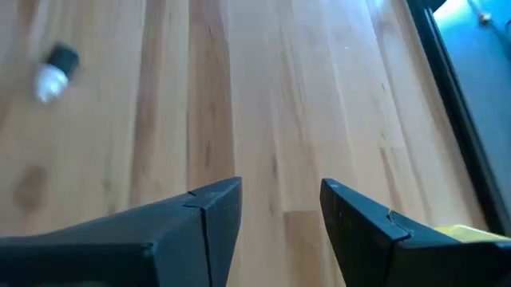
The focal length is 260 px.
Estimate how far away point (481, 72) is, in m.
2.031
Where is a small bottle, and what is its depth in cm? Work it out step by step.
Location: (57, 68)
Edge pixels: (40, 101), (69, 47)
Span in pixels = √((69 − 40)² + (101 − 47)²) = 61 px
True span ≈ 5.1 cm
Depth = focal length × true span ÷ span in pixels = 260 × 5.1 ÷ 61 = 21.7 cm
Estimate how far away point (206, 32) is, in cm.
28.6
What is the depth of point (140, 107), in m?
0.235
